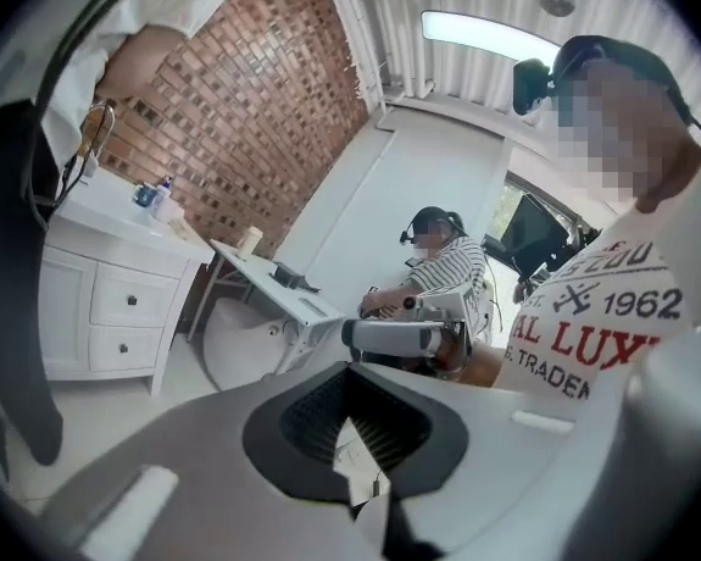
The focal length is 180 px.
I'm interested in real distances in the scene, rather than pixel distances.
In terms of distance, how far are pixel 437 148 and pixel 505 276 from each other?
4.225ft

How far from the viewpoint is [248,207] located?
1.14 m

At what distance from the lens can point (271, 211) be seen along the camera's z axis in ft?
4.35

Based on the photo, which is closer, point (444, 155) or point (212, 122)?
point (212, 122)

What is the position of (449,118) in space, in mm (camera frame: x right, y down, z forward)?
(1040, -1649, 1381)

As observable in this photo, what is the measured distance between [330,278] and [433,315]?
1.24m

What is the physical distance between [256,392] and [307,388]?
0.02 m

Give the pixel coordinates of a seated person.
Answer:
[445, 266]

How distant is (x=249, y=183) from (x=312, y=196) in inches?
26.09

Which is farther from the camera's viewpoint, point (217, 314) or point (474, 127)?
point (474, 127)

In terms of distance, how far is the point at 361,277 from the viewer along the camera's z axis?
4.511 feet

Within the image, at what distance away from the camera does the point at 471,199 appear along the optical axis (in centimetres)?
123.8

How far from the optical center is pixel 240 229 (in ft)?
3.86

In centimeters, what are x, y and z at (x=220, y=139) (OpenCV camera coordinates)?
(-71.7, -77.3, 71.7)

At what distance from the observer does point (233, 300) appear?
119.7 cm

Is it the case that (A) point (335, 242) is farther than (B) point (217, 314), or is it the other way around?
(A) point (335, 242)

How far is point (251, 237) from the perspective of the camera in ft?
3.10

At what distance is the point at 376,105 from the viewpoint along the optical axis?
1.56m
